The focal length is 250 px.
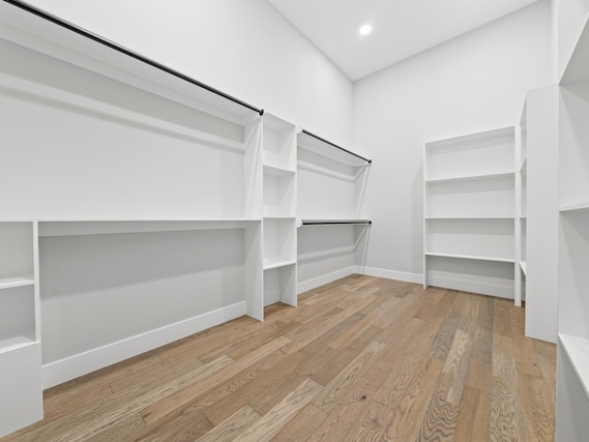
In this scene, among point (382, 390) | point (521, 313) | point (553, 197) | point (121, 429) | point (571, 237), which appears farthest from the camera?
point (521, 313)

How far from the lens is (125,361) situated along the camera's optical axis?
4.83 ft

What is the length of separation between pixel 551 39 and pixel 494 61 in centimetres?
43

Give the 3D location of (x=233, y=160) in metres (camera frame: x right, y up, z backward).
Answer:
(-0.53, 0.51, -2.10)

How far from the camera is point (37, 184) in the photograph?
47.7 inches

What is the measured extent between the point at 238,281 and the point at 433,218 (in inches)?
95.6

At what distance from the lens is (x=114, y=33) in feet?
4.81

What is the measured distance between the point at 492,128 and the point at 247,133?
2.54 m

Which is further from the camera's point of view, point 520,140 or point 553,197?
point 520,140

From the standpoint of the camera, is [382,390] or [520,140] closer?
[382,390]

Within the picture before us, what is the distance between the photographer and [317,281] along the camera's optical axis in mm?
3070

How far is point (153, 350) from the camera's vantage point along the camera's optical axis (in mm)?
1610

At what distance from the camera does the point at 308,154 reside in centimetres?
299

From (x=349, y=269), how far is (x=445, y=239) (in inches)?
51.0

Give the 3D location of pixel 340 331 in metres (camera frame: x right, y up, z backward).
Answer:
(0.35, -0.85, -1.90)

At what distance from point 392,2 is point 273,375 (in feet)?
11.3

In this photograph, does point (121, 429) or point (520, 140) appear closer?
point (121, 429)

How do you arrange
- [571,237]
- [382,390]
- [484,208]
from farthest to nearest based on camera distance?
[484,208]
[382,390]
[571,237]

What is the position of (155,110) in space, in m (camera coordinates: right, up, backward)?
(-0.93, 0.74, -1.63)

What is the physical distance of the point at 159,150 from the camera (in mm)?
1659

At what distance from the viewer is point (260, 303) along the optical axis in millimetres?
2055

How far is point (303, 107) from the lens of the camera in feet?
9.64

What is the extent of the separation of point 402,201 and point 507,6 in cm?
222
